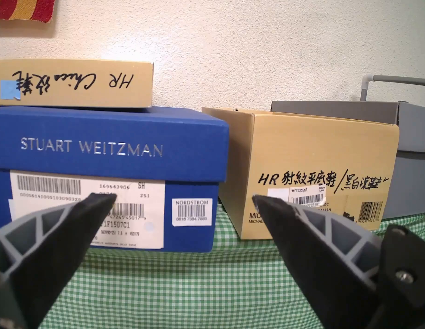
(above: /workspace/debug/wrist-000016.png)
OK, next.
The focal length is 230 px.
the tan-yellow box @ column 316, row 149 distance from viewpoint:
19.8 cm
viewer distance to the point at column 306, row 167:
20.0 cm
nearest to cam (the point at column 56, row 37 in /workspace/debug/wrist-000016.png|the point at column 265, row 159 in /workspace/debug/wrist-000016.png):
the point at column 265, row 159 in /workspace/debug/wrist-000016.png
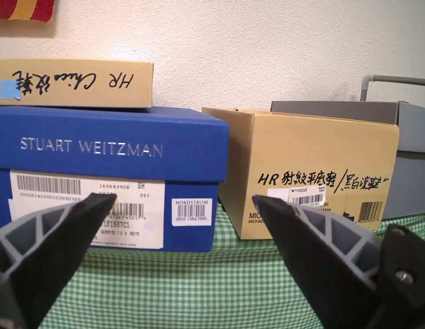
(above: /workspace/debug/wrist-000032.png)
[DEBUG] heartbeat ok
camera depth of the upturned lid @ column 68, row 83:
16.1 cm
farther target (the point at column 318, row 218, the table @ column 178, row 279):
the table @ column 178, row 279
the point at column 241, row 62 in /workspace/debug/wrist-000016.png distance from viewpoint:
46.2 cm
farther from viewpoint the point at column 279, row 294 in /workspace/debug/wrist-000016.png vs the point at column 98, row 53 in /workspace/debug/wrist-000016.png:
the point at column 98, row 53 in /workspace/debug/wrist-000016.png
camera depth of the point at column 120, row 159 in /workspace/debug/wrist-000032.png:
13.6 cm
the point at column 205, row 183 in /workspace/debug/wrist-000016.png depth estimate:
15.5 cm
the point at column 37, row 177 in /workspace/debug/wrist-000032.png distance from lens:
12.9 cm
